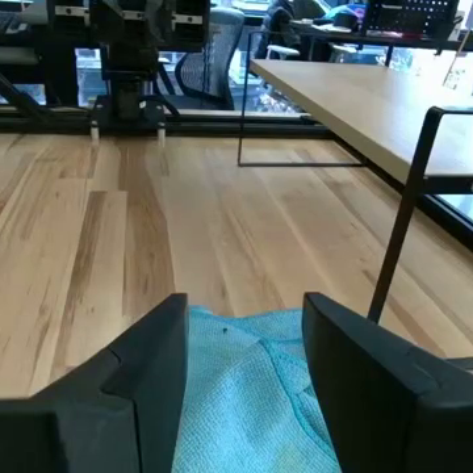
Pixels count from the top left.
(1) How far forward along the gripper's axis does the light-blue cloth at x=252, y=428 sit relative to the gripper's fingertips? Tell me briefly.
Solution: 93 millimetres.
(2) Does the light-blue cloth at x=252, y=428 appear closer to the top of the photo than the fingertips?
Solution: No.
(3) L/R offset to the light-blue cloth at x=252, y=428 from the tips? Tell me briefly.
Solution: Estimate: 14 millimetres to the right.
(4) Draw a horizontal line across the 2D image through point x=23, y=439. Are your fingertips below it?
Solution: No.
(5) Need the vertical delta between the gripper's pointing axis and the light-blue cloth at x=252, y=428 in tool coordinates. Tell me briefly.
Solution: About 132 millimetres down.
